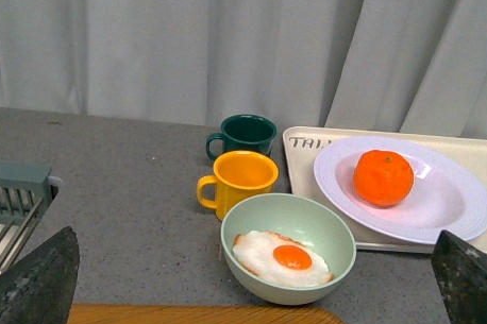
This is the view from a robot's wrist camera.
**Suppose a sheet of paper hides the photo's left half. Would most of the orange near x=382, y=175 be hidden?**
no

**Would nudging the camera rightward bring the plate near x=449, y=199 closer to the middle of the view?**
yes

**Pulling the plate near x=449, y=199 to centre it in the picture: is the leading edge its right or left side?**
left

